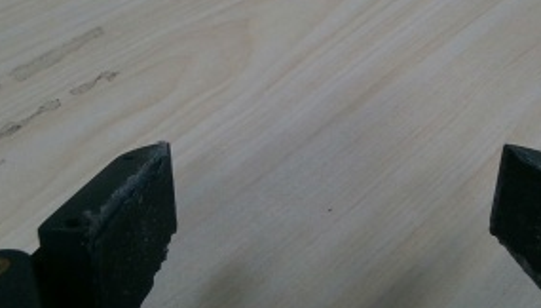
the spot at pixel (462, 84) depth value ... 15.2 centimetres
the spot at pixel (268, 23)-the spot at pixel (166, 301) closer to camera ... The spot at pixel (166, 301)
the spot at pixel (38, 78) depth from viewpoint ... 16.6 centimetres
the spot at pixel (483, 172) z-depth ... 13.4 centimetres
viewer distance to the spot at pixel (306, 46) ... 16.7 centimetres
